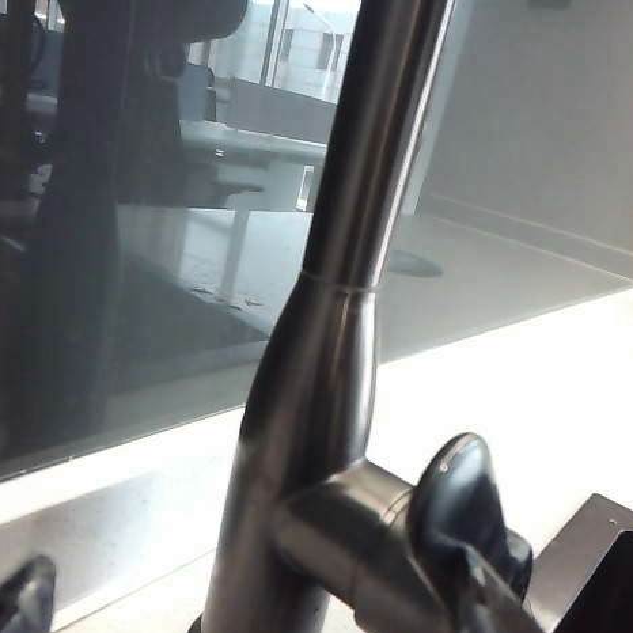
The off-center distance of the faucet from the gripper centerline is 0.7 centimetres to the right.
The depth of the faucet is 17.5 centimetres.
